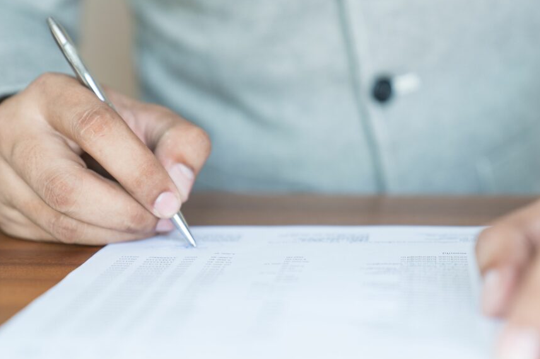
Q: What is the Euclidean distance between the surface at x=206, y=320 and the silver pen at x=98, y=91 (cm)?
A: 15.6 cm
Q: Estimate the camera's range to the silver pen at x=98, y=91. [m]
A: 0.448 m
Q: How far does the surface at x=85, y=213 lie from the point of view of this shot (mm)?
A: 425 mm
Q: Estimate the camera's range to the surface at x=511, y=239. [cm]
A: 33.7 cm
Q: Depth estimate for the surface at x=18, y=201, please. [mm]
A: 445 mm
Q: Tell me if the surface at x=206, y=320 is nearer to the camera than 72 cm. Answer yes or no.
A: Yes
